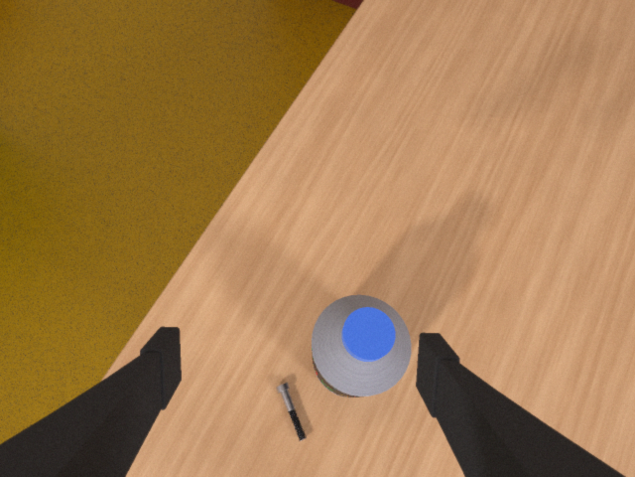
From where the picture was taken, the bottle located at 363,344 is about 24 cm away.
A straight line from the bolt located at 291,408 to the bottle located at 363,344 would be 15 cm long.
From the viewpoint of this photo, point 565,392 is 38 cm away.
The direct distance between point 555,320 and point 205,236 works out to 34 cm.
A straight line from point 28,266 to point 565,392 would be 140 cm long.
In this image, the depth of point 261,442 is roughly 36 cm.
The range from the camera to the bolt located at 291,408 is 36 cm.
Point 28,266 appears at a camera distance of 123 cm.
